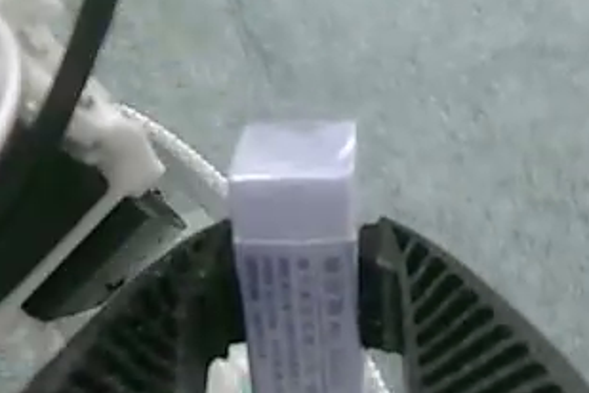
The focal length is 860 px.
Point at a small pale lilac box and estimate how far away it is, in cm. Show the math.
Location: (296, 332)
Edges: (244, 328), (356, 324)
Size in pixels = √((356 - 244)² + (328 - 324)²) = 112 px
True size ≈ 1.7 cm
Depth = focal length · true size / size in pixels = 860 · 1.7 / 112 = 13.1 cm
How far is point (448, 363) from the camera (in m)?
0.107
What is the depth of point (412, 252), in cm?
13.0
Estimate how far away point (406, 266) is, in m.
0.128
